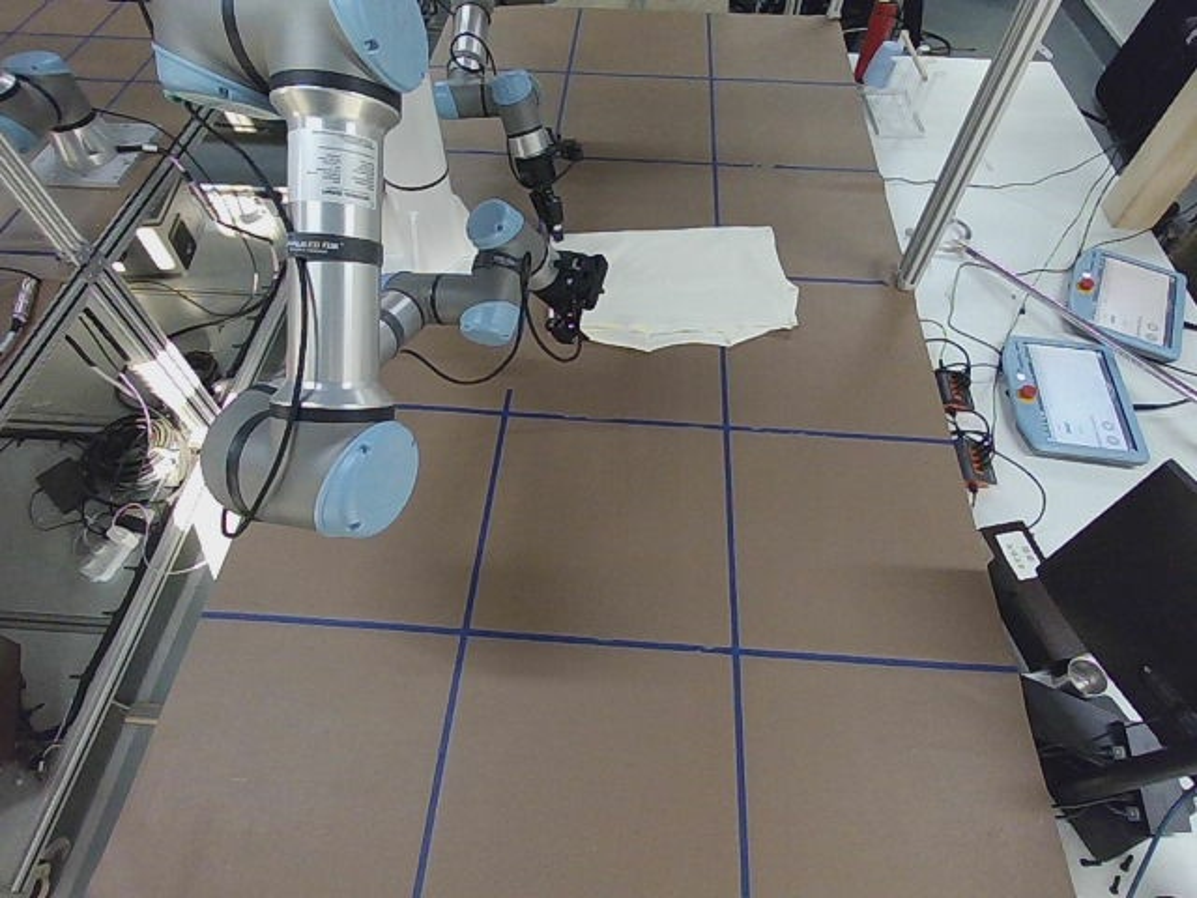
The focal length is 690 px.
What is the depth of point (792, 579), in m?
1.067
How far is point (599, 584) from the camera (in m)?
1.061
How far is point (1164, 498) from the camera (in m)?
0.791
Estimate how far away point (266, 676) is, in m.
0.981
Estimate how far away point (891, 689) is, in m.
0.973
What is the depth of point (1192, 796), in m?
0.961
